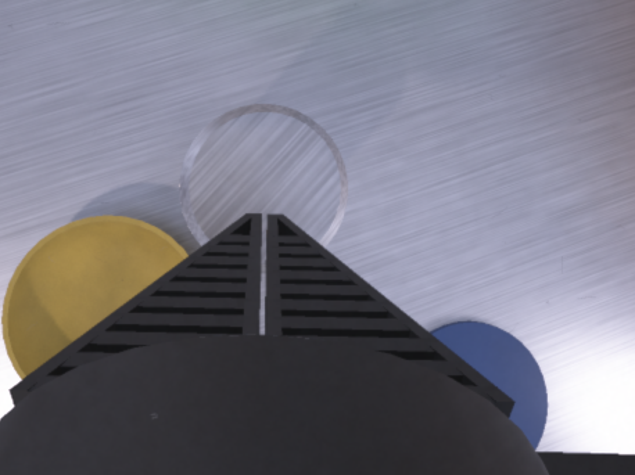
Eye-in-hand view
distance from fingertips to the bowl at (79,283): 21.3 centimeters
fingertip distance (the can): 7.4 centimeters
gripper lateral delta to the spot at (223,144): 1.6 centimeters left
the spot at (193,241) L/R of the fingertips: left
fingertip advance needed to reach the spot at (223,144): 7.6 centimeters
